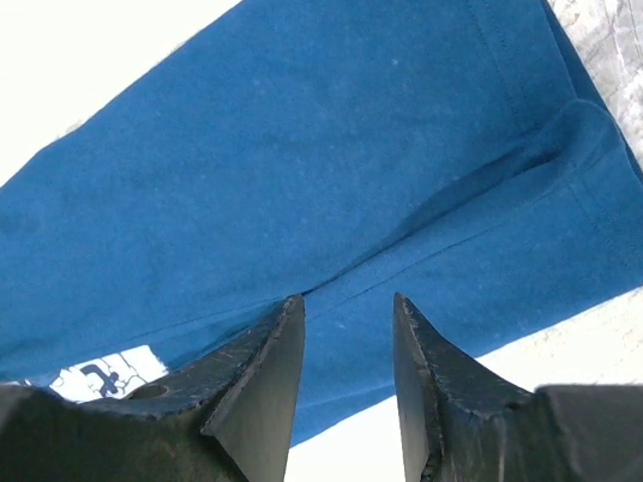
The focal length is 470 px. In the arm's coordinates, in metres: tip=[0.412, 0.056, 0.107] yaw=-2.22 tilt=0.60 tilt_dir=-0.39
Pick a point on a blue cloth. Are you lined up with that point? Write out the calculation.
Blue cloth: at (376, 132)
Where the gripper would land, going straight down: (385, 236)
Gap right in the image ≈ -0.005 m
Gap up in the image ≈ 0.049 m
Image right, in the arm's axes = (cos(yaw), sin(yaw)) = (cos(-2.22), sin(-2.22)) = (-0.605, -0.797)
Image up, in the arm's axes = (-sin(yaw), cos(yaw)) = (0.797, -0.605)
Move = gap right * image right + gap up * image up = -0.005 * (-0.605, -0.797) + 0.049 * (0.797, -0.605) = (0.042, -0.026) m
Target = tip + move = (0.412, 0.056) + (0.042, -0.026) = (0.454, 0.030) m
Length of the move = sqrt(0.042^2 + (-0.026)^2) = 0.049 m
Lined up (within 0.02 m)? 0.049 >= 0.02, so no
